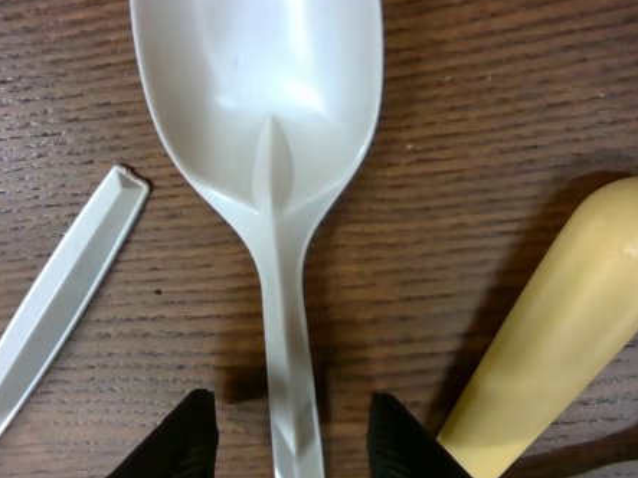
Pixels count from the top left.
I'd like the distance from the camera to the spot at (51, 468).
~10.9 centimetres
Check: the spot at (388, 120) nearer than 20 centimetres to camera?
yep
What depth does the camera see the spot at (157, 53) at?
~7.1 centimetres
